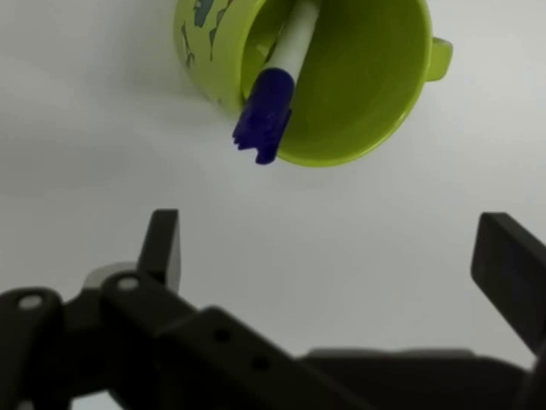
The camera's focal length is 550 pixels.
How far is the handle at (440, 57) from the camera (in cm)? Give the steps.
True size ≈ 1.8 cm
Edges: (436, 80), (444, 39)
Size in the image = √((444 - 436)² + (80 - 39)²) = 42 px
Distance from the camera = focal length × true size / size in the image = 550 × 1.8 / 42 = 23.6 cm
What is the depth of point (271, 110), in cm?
19.1
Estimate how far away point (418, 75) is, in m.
0.220
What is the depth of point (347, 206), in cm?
35.0
